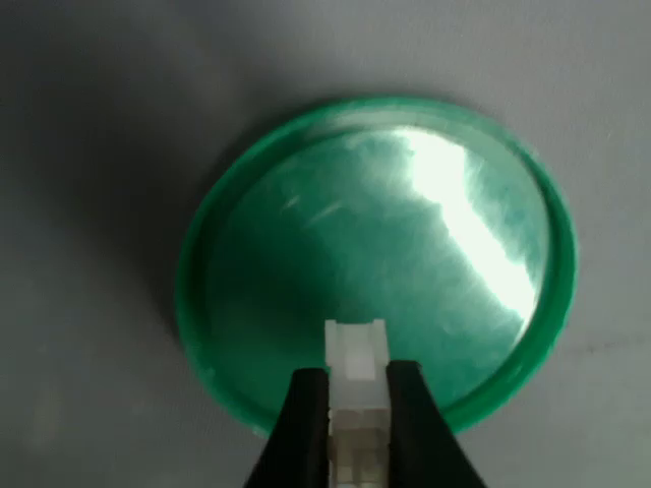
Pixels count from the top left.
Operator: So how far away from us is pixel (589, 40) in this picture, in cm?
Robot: 11.6 centimeters
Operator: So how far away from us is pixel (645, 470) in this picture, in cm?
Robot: 16.6 centimeters
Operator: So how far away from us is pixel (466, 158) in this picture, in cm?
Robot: 12.2 centimeters
